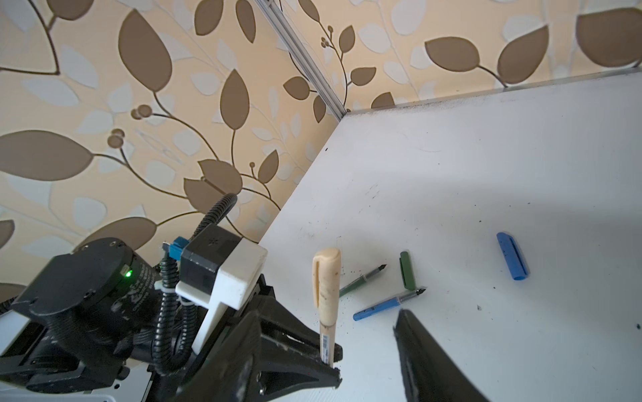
How far ahead, along the approach direction, is the blue pen at (395, 300) from the gripper fingers?
6.8 inches.
Given the gripper's current pointing direction, how far ahead of the fingertips is the green pen at (364, 278)?
8.9 inches.
Ignoring left-right and up-down, how far ahead of the fingers along the tool axis is the tan pen at (326, 261)?
1.4 inches.
Must the jaws be moved left so they line up with the blue pen at (395, 300)?
No.
